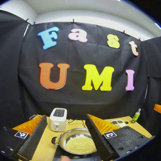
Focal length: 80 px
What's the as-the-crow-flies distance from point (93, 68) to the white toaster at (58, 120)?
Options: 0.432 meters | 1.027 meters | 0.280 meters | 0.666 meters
0.666 meters
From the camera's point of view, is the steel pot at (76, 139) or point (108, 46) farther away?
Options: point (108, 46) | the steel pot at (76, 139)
point (108, 46)
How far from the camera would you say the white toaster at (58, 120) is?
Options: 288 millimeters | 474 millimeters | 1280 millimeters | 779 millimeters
474 millimeters
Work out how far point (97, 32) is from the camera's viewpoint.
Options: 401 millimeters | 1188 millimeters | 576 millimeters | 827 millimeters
827 millimeters
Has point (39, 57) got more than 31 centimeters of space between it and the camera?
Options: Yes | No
Yes
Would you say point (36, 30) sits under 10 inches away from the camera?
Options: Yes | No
No
